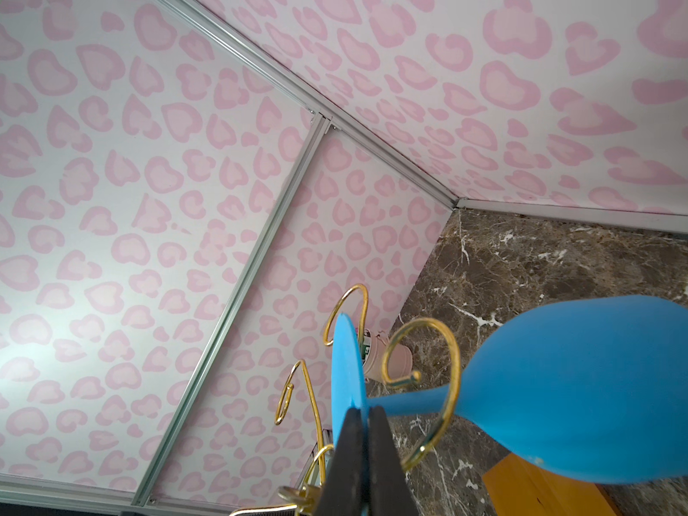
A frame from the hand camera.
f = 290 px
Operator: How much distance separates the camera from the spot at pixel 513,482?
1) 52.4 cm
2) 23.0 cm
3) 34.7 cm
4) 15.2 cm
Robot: 3
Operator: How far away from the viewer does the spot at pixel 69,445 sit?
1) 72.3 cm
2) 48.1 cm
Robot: 1
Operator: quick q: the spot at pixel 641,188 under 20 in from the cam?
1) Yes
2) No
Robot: 1
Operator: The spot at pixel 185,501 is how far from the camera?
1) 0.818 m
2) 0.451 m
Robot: 1
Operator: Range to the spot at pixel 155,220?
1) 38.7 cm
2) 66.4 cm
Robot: 2
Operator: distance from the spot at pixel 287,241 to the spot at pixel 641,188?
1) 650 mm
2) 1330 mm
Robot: 1
